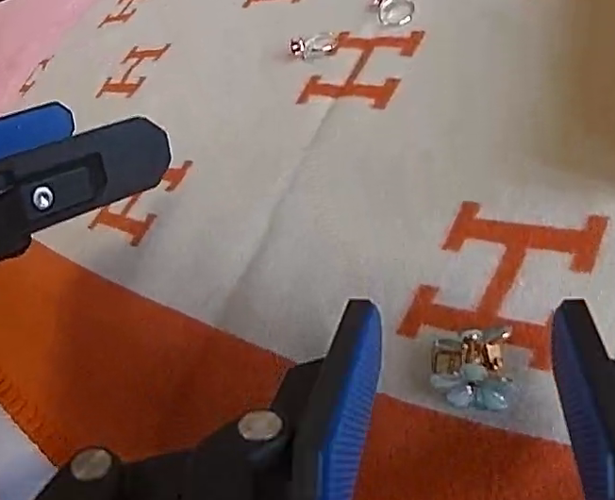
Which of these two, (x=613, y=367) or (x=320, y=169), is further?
(x=320, y=169)

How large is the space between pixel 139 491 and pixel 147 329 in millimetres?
137

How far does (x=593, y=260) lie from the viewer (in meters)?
0.140

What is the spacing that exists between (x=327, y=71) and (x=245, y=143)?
0.153ft

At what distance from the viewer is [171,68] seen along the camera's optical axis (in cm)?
31.1

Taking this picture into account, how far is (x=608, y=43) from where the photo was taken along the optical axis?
0.173 metres

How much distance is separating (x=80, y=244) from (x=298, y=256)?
12.8cm

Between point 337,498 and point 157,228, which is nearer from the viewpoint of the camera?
point 337,498

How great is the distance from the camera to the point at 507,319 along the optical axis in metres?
0.145

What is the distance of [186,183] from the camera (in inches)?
9.65

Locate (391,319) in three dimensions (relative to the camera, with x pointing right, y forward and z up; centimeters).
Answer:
(2.3, 16.3, -2.0)

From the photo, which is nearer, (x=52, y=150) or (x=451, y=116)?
(x=52, y=150)

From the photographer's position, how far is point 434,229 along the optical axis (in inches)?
6.71

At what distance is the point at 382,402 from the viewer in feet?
0.497

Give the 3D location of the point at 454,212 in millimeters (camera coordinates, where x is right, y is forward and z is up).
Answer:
(44, 170, 11)

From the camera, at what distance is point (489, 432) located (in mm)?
133

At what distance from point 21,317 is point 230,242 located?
5.15 inches

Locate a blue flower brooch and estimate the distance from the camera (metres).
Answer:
[474,364], 0.139 metres
